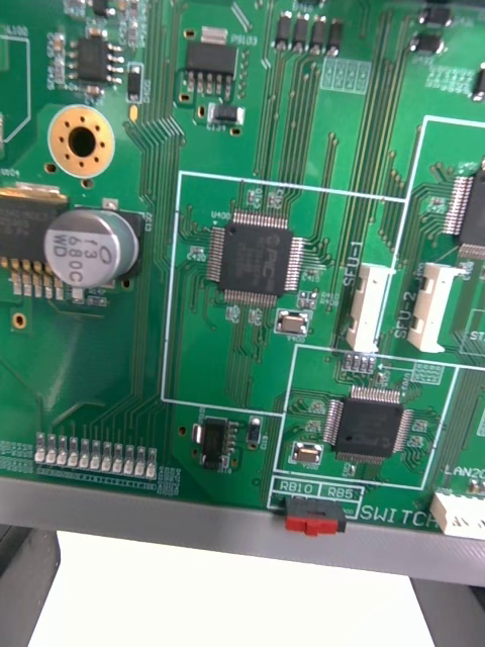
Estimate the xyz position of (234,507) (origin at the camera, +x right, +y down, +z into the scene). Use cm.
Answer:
(0.0, 3.3, 7.2)

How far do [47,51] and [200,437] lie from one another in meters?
0.061

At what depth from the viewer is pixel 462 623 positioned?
7.1cm

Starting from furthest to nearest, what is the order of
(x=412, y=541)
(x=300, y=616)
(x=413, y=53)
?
(x=300, y=616) → (x=412, y=541) → (x=413, y=53)

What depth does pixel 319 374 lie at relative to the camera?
0.064 m

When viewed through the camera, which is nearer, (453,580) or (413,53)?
(413,53)

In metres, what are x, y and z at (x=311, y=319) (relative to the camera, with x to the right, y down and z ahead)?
(0.012, -0.001, 0.062)

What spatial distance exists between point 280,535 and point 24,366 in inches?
2.16

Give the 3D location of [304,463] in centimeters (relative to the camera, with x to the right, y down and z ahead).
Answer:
(1.2, 2.4, 6.9)

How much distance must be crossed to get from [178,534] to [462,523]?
0.050 metres

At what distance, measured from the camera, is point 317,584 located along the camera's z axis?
250 mm

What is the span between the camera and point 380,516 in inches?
2.81

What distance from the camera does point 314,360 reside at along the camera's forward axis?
64mm

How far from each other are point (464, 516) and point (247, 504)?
0.122ft

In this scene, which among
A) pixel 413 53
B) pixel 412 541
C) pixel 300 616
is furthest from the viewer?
pixel 300 616

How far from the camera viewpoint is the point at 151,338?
6.4cm

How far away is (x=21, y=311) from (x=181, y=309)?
26 mm

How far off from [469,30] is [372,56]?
0.040ft

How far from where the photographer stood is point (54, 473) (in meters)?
0.072

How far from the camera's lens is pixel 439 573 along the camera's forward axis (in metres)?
0.075

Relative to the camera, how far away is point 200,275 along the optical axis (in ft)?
0.199

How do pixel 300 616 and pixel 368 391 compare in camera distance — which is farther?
pixel 300 616

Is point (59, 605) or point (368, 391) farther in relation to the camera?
point (59, 605)
